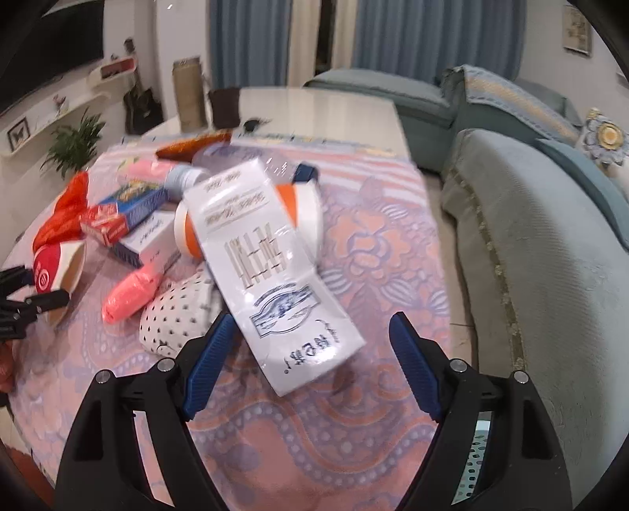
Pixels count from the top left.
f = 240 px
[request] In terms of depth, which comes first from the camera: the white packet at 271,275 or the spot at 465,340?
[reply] The white packet at 271,275.
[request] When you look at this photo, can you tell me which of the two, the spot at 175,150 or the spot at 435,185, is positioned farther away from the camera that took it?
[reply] The spot at 435,185.
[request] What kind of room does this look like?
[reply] A living room
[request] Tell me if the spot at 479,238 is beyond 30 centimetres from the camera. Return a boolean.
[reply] True
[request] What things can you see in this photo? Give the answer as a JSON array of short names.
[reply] ["white box with printed text", "patterned tablecloth", "table", "sofas", "curtains", "potted plant", "wall shelves", "guitar-shaped object", "wall-mounted screen", "orange packet", "blue and red box", "pink object", "white item with black dots", "black gripper with blue pads"]
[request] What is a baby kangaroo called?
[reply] A joey
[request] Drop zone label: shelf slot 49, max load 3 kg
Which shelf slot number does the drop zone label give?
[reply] The label gives shelf slot 49.
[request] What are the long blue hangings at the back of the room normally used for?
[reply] Covering a window
